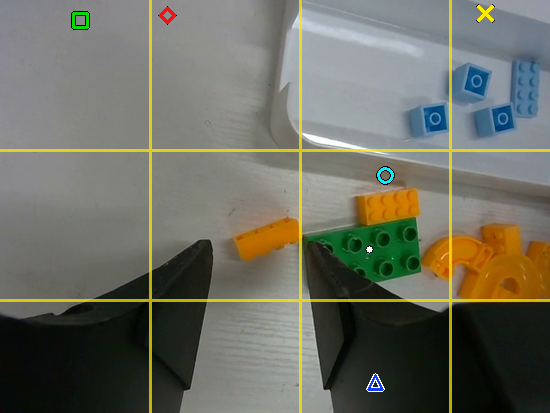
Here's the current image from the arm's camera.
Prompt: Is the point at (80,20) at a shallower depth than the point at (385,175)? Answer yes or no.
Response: Yes.

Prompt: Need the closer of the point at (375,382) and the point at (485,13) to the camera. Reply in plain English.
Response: The point at (375,382), by the look of it.

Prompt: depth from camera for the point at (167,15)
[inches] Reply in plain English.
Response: Approximately 6.3 in.

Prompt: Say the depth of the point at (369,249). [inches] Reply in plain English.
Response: Depth: 7.0 in.

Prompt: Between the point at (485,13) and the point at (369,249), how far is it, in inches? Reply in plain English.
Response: Just about 5.1 in.

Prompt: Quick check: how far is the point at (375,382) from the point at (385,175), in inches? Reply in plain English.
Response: I get 5.5 in.

